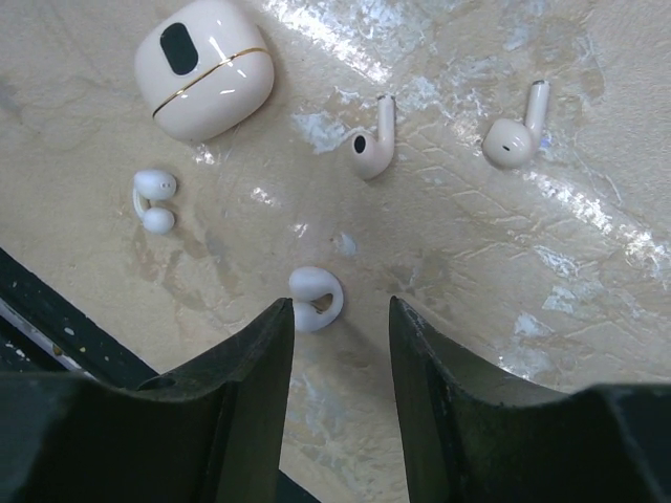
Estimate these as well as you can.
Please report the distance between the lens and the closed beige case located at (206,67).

148mm

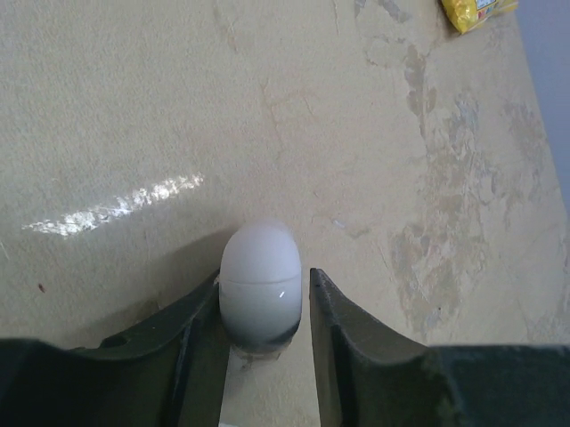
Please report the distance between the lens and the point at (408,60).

264mm

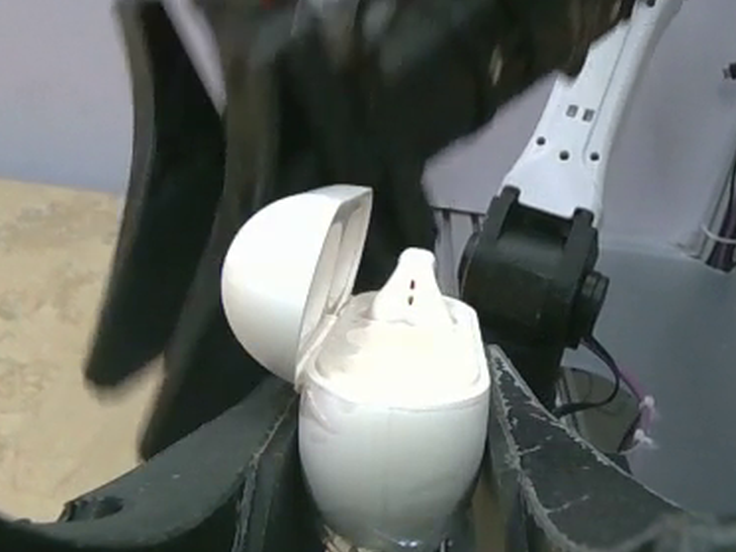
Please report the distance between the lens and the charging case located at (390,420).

91mm

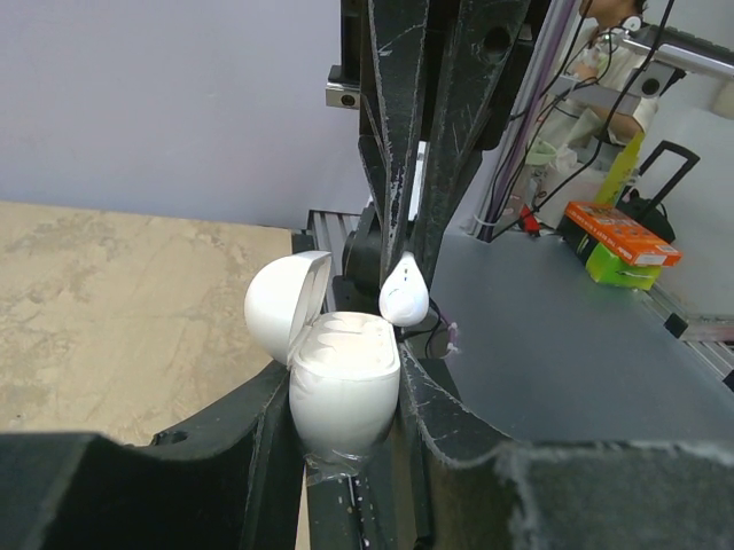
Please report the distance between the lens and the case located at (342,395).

90mm

